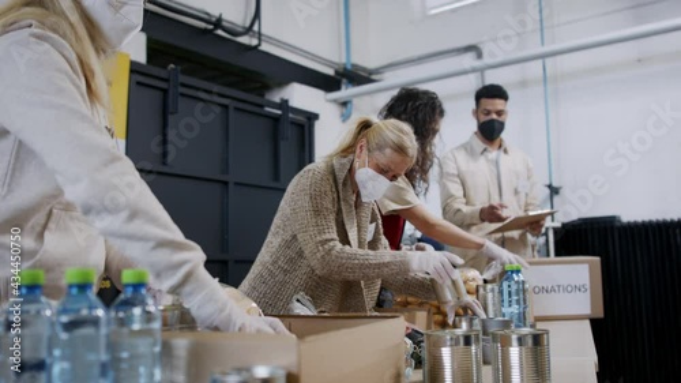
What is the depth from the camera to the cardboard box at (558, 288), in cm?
219.7
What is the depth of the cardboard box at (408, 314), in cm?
154.5
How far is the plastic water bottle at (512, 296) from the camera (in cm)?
163.4
